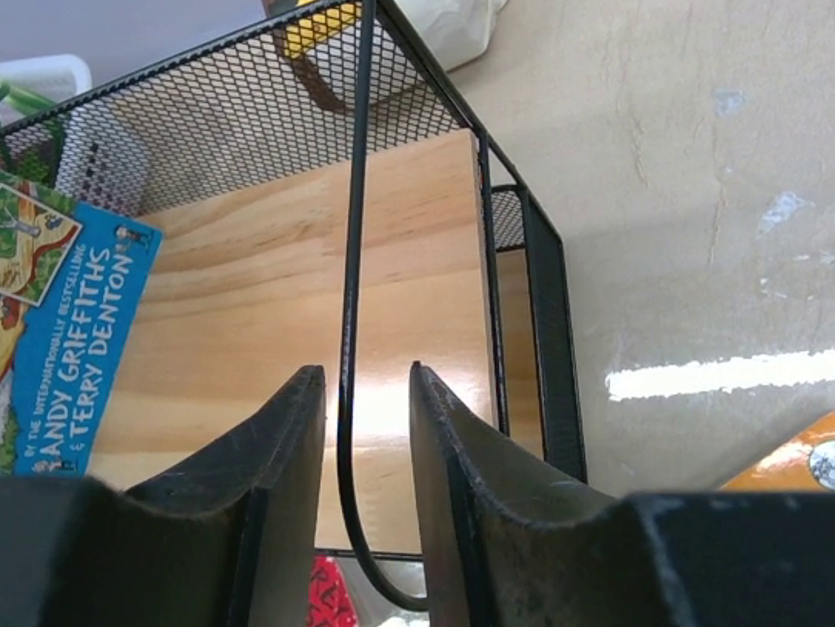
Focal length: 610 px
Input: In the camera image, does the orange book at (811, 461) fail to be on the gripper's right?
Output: No
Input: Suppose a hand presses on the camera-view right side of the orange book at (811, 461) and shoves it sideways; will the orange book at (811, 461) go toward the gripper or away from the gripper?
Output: Toward the gripper
